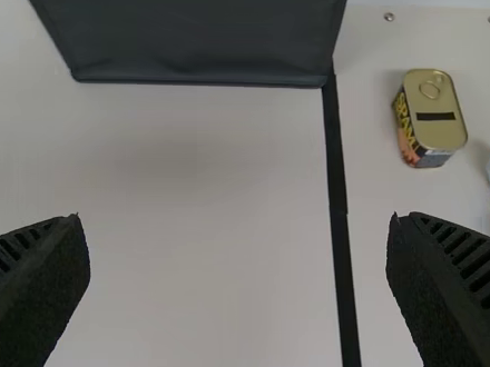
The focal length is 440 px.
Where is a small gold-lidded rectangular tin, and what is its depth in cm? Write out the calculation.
Location: (428, 110)
Edges: (421, 69), (437, 166)
Size in the image = √((437 - 421)² + (166 - 69)²) = 98 px
Real size ≈ 10.7 cm
Depth = focal length × real size / size in the image = 440 × 10.7 / 98 = 48.0 cm
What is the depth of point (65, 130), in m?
0.471
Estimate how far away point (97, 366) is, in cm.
38.3
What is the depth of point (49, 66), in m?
0.502
